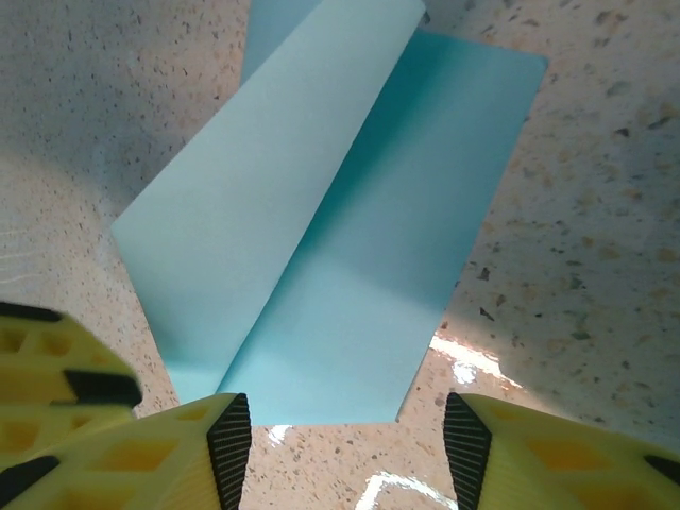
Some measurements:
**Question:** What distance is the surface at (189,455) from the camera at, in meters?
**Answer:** 0.063 meters

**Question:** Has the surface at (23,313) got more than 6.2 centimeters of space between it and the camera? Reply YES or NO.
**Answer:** YES

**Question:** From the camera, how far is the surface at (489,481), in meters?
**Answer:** 0.068 meters

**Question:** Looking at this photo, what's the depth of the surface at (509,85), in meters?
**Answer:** 0.090 meters

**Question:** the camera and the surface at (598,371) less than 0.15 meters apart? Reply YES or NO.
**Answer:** YES

